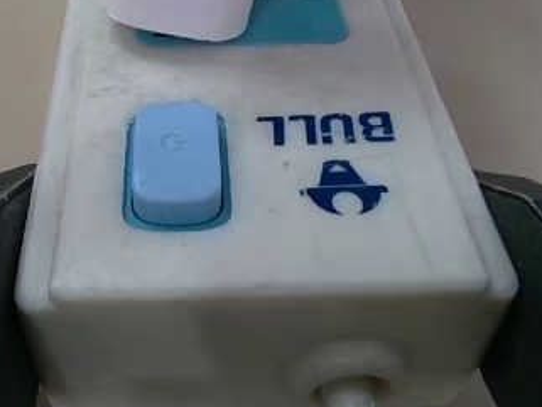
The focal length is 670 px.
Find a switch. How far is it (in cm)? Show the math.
Position in the image: (173, 161)
Opposite edges: (125, 165), (225, 165)
Span in pixels = 225 − 125 = 100 px
True span ≈ 1.2 cm
Distance = focal length × true span ÷ span in pixels = 670 × 1.2 ÷ 100 = 8.0 cm
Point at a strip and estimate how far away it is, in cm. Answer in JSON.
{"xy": [260, 178], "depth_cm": 8.0}
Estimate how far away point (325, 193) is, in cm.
7.9
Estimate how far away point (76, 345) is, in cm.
7.3
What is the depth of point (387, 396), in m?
0.083
